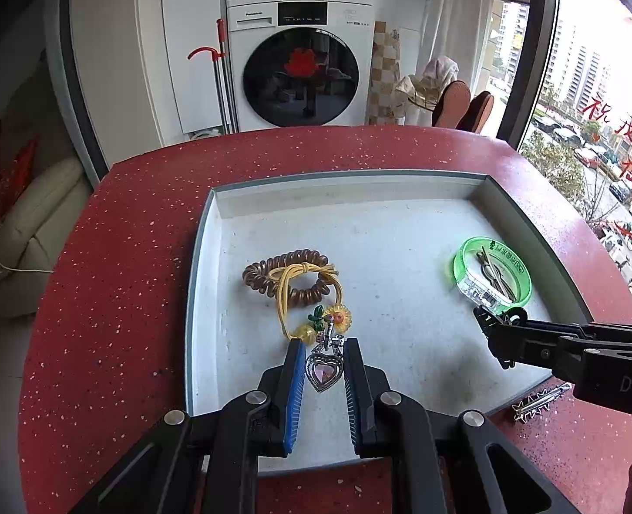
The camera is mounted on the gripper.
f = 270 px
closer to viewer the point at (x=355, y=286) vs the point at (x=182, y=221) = The point at (x=355, y=286)
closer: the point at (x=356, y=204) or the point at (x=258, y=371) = The point at (x=258, y=371)
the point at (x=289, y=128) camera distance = 15.2 in
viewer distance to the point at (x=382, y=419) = 2.7 in
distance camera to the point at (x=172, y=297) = 7.3 in
